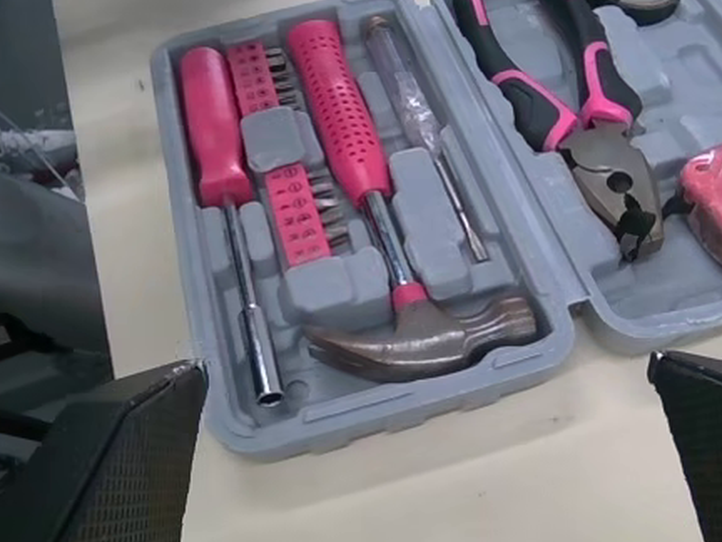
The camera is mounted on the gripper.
Q1. I want to know how far the surface at (x=696, y=136) is from the camera. In centimetres, please. A rough figure will do.
A1. 25 cm

Q2. Compare the depth of the surface at (x=183, y=499) and the surface at (x=487, y=241). Which is farther?
A2. the surface at (x=487, y=241)

Q3. Measure the surface at (x=341, y=178) to the surface at (x=696, y=136), straight line. In centimetres, please. A rough figure will do.
A3. 14 cm

